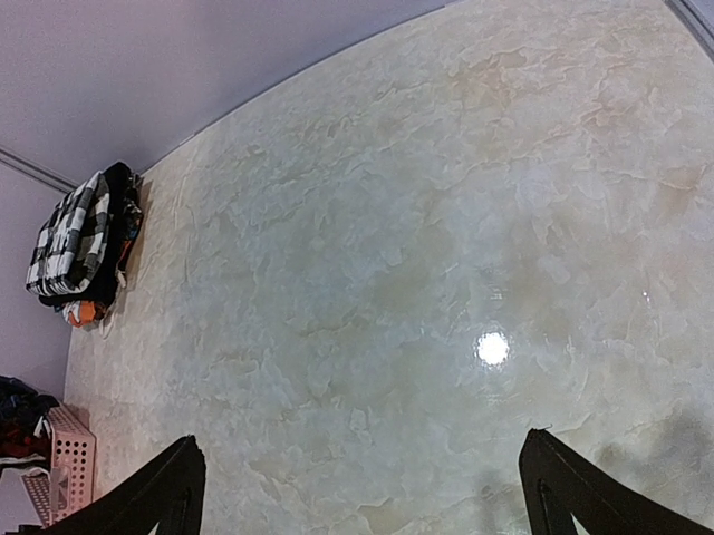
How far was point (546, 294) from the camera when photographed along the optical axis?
0.757ft

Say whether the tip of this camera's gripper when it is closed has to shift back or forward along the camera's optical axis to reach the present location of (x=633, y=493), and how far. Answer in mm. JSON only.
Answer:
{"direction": "back", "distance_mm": 39}

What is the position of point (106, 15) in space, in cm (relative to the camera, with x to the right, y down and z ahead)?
(-35.1, -35.0, 36.8)

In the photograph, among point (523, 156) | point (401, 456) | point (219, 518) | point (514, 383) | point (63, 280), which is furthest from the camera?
point (63, 280)

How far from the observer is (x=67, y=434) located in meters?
0.440

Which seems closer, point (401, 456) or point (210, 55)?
point (401, 456)

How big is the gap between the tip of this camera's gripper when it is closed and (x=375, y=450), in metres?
0.184

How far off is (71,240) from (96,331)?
0.690ft

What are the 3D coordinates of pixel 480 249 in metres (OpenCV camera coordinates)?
(0.088, -0.012, 0.267)

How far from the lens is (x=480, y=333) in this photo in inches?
9.73

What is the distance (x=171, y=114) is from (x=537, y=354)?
0.651 meters

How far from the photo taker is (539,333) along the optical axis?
0.226m

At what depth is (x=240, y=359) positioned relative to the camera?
0.358 metres

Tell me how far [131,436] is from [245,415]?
252 mm

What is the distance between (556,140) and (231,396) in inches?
14.62

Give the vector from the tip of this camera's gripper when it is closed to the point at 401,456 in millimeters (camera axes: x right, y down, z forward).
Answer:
(29, 82, 153)

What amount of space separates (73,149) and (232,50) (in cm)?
46.6

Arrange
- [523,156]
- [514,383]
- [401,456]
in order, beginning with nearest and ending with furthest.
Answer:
[514,383]
[401,456]
[523,156]

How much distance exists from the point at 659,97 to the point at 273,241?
1.263ft

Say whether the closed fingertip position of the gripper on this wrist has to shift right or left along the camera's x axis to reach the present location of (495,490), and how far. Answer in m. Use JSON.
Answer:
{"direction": "right", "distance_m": 0.087}

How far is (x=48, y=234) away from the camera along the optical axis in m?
0.571

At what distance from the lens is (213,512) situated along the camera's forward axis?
0.315 meters

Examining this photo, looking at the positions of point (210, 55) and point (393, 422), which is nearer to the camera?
point (393, 422)

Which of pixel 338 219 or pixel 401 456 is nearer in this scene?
pixel 401 456

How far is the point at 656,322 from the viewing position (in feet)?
0.606

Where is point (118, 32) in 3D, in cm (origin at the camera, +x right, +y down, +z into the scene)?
(-34.5, -33.6, 40.0)

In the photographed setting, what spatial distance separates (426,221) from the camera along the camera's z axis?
298 millimetres
